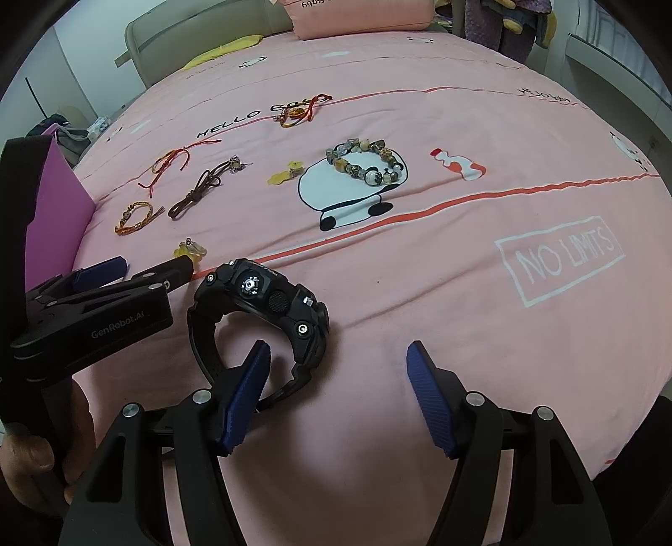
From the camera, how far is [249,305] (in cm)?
10.5

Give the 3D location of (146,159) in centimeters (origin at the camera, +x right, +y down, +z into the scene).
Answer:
(-32.4, -21.6, 30.7)

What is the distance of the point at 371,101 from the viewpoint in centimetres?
27.1

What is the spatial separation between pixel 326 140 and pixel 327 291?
0.572 feet

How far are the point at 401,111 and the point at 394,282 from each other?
0.237 metres

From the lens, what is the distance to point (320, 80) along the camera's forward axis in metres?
0.340

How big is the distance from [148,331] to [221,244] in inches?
3.72

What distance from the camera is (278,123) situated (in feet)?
0.873

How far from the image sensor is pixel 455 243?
0.142 meters

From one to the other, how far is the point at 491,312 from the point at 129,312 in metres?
0.173

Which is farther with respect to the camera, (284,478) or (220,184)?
(220,184)

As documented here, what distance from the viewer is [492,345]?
0.111 m

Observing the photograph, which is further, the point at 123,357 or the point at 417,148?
the point at 417,148

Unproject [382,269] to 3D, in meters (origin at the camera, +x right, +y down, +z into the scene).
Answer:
(0.025, -0.010, 0.143)

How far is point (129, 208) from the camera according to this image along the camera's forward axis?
225mm

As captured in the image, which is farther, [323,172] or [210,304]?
[323,172]

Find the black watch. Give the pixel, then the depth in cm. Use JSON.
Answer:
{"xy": [269, 311], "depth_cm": 10.3}

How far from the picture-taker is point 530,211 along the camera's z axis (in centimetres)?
14.7
